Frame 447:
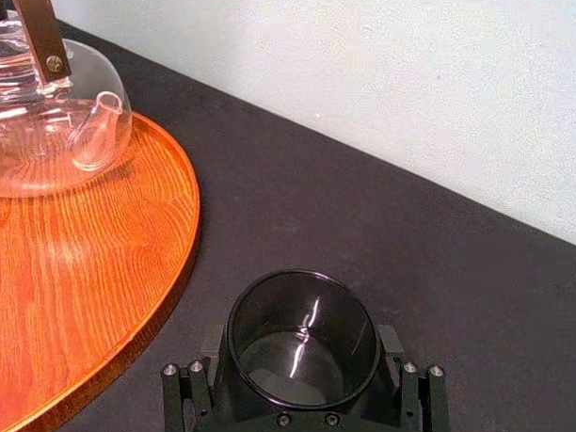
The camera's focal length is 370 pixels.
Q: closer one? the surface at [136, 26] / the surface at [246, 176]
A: The surface at [246, 176] is in front.
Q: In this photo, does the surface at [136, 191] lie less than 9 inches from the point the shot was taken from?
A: No.
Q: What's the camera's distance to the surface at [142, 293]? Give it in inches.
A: Roughly 8.9 inches from the viewpoint.
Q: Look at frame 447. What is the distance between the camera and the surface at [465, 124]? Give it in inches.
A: Close to 12.0 inches.
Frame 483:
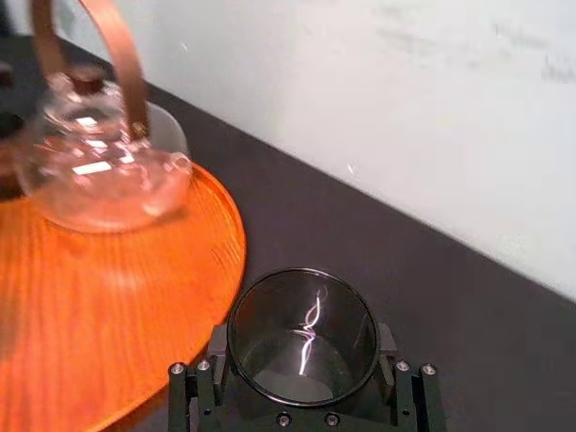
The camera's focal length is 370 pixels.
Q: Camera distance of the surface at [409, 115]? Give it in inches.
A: It's roughly 13.8 inches from the lens.
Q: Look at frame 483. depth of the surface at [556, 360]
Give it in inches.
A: About 10.6 inches.
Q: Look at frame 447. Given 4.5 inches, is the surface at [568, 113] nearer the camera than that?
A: No.
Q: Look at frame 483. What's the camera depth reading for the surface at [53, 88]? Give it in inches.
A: Around 12.7 inches.
